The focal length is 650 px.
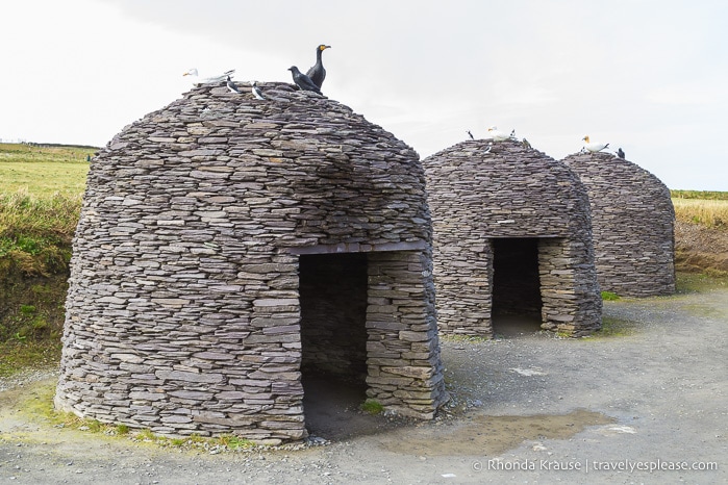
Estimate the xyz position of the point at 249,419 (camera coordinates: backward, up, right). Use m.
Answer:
(-8.11, -2.22, -1.43)

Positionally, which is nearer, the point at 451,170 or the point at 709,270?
the point at 451,170

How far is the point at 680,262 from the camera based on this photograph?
28.1 m

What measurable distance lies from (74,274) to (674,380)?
34.9 ft

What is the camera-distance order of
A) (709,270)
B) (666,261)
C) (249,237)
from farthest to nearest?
(709,270) > (666,261) > (249,237)

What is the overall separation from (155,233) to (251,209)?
134 cm

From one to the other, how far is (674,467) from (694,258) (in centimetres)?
2263

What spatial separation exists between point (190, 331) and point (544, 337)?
392 inches

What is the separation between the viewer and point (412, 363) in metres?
9.46

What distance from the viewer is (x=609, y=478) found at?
7.59m

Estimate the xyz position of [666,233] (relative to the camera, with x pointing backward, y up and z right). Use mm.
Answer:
(-22469, 306, 10449)

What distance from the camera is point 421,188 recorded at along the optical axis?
9.67 meters

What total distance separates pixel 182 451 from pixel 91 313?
238 centimetres

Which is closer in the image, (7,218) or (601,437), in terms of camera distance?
(601,437)

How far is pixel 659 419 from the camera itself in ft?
32.3

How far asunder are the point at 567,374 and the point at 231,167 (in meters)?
7.85

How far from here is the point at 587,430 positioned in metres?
9.34

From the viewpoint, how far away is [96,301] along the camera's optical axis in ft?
28.9

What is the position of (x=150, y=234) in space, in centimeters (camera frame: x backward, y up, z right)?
(-846, 10, -278)

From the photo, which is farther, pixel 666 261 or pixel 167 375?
pixel 666 261

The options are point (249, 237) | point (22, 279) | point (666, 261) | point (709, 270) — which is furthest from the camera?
point (709, 270)

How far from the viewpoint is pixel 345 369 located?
457 inches

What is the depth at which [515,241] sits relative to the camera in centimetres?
1817
